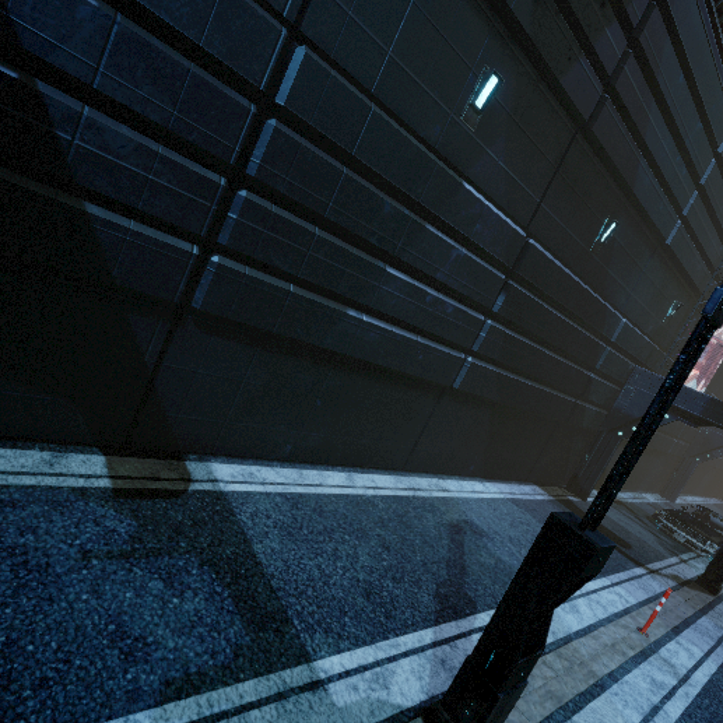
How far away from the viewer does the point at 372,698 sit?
4.53 metres

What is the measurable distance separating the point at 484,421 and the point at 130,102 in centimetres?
985

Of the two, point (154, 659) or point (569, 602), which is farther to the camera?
point (569, 602)

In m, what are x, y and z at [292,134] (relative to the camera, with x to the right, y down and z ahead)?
(-0.89, -2.96, 5.77)

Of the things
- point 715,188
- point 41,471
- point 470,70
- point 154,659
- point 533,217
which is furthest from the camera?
point 715,188

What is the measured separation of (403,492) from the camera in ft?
30.9

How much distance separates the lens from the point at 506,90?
7.60m

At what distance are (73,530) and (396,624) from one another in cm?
386

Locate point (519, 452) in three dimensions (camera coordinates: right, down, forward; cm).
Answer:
(473, 270, 1335)

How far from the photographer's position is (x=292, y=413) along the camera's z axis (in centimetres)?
792

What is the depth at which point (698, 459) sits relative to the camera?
23.1 metres

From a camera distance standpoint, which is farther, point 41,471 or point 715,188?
point 715,188

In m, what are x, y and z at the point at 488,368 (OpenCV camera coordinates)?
(2.96, 0.15, 10.32)

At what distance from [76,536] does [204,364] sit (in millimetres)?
2659

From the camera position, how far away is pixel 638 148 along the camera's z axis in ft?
33.1

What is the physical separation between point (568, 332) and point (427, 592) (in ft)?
26.1

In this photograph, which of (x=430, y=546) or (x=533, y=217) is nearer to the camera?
(x=430, y=546)

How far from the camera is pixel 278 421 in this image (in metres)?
7.82

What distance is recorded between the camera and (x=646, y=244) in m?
12.6

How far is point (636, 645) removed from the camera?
25.5ft

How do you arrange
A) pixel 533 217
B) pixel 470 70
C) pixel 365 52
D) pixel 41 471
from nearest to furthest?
pixel 41 471, pixel 365 52, pixel 470 70, pixel 533 217

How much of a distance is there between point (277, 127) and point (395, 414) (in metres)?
5.89

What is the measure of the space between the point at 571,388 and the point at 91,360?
39.7 ft
